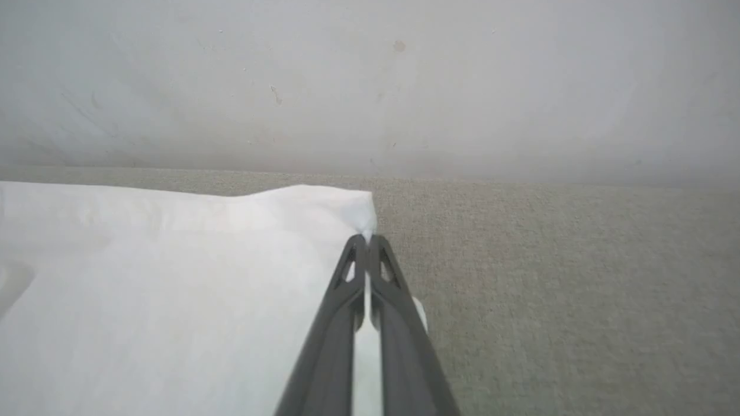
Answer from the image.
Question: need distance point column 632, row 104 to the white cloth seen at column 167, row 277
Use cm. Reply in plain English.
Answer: The real-world distance between point column 632, row 104 and the white cloth seen at column 167, row 277 is approximately 40.9 centimetres.

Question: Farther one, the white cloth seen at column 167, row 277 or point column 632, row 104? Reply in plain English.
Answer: Between the white cloth seen at column 167, row 277 and point column 632, row 104, the greater distance from the camera belongs to point column 632, row 104.

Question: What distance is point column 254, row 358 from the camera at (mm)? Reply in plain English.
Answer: Point column 254, row 358 appears at a camera distance of 148 millimetres.

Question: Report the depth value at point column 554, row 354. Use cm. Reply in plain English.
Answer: The z-distance from the camera to point column 554, row 354 is 14.7 centimetres.

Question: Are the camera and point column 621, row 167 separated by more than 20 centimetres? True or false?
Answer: True.

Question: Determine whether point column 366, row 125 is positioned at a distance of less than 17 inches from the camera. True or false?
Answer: True.

